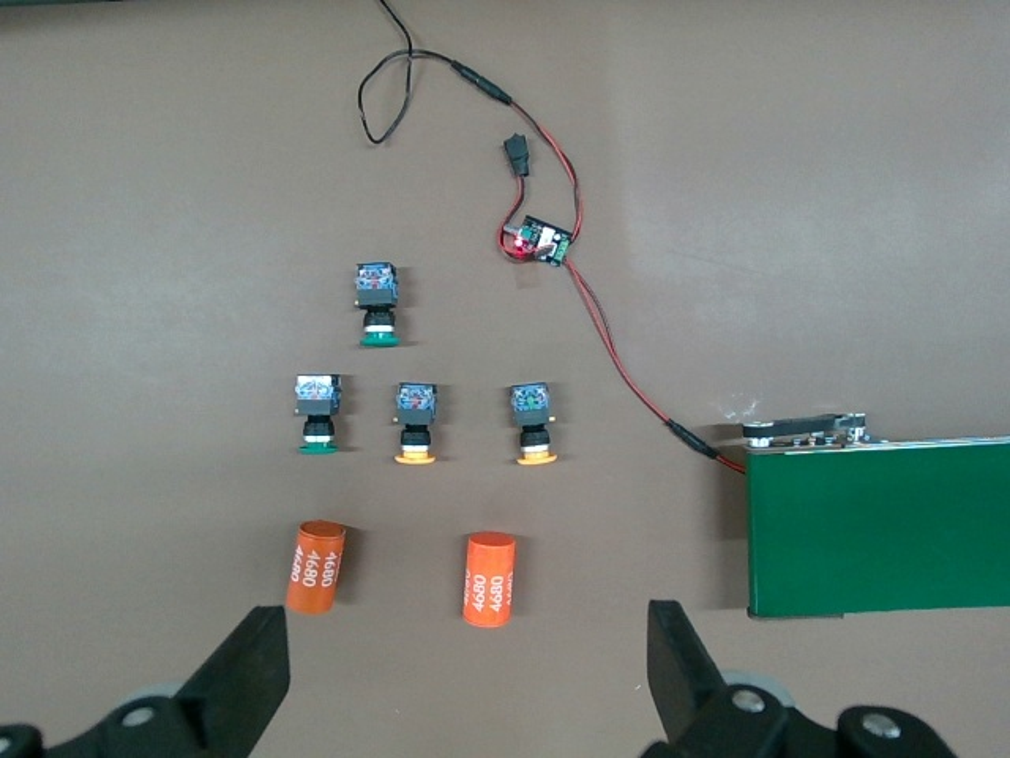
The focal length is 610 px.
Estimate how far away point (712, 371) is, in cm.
60.5
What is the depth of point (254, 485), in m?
0.626
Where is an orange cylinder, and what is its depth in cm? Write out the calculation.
Pixel: (490, 548)
Edges: (486, 626), (492, 533)
Size in pixels = √((492 - 486)² + (626 - 533)²) = 93 px
Real size ≈ 8.7 cm
Depth = focal length × real size / size in pixels = 610 × 8.7 / 93 = 57.1 cm
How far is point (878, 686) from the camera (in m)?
0.622
